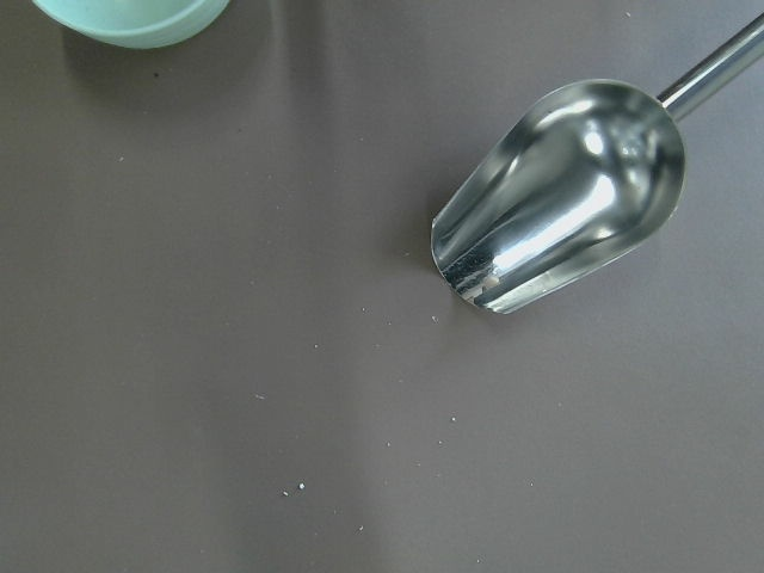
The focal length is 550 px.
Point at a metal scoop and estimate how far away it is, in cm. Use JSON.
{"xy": [579, 184], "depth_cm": 31.4}
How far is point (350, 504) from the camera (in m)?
0.339
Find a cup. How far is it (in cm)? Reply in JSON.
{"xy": [115, 18], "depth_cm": 33.7}
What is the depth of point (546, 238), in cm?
31.6
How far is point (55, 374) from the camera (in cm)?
34.8
